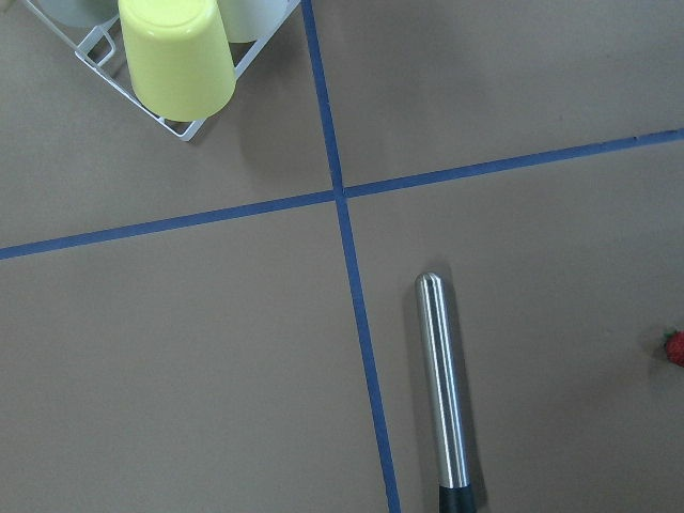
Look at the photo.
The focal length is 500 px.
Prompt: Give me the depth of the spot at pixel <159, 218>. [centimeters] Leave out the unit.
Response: 44.4

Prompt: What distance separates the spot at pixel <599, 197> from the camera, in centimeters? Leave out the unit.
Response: 43.1

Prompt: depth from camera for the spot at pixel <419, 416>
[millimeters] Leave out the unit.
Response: 422

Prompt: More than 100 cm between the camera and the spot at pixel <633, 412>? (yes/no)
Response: No.

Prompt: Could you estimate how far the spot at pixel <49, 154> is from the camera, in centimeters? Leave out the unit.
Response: 45.2

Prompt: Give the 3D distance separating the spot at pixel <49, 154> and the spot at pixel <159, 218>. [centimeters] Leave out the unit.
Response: 12.0

